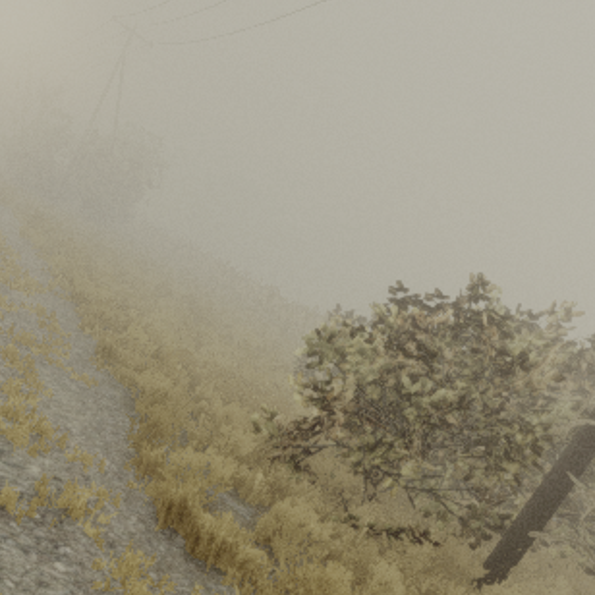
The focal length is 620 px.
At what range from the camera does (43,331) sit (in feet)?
30.0

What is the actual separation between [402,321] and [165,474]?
12.3 feet

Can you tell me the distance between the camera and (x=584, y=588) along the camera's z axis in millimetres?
9193

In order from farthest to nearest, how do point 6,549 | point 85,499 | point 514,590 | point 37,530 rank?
point 514,590 > point 85,499 > point 37,530 > point 6,549

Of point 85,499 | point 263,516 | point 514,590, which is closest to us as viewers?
point 85,499

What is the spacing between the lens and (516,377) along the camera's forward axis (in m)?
7.04

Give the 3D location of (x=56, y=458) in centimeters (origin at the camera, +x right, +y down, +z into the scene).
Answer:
(-214, 143, 510)

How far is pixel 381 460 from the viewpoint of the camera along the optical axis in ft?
22.4

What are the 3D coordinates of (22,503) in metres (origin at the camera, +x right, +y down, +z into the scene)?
(-1.99, 1.48, 4.05)

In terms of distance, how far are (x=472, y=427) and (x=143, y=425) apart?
3604 millimetres

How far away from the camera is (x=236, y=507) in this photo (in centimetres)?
609

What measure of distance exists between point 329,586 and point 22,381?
416 cm

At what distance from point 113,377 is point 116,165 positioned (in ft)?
109

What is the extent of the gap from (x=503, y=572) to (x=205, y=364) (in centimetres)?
577

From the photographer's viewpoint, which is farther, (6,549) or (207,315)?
(207,315)

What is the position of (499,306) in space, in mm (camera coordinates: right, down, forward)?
(2897, 232, 10014)

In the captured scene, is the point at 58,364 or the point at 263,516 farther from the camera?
the point at 58,364

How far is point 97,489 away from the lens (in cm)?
493

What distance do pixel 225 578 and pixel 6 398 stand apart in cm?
294

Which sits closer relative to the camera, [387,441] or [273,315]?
[387,441]

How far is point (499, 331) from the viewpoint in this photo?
24.5 feet
